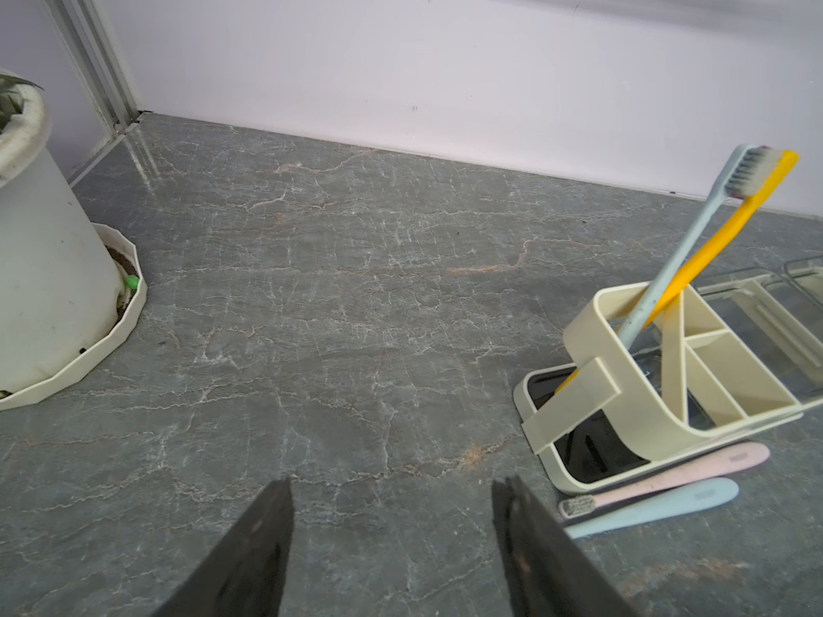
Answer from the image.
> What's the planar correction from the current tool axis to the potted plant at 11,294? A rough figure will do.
8 inches left and 0 inches up
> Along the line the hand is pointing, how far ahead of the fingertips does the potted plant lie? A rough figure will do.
approx. 4 inches
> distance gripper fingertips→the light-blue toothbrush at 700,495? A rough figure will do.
approx. 11 inches
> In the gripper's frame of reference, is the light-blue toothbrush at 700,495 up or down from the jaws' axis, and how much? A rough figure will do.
5 inches down
